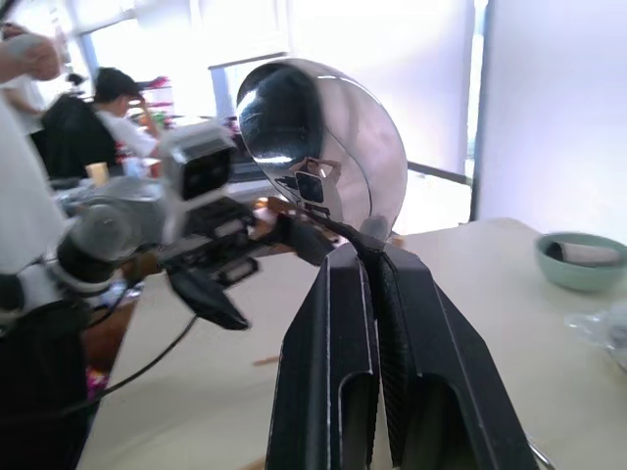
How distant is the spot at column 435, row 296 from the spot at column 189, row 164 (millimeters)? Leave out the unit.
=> 226
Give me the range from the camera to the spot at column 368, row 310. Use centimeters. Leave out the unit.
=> 6.8
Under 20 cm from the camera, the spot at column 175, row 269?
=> no
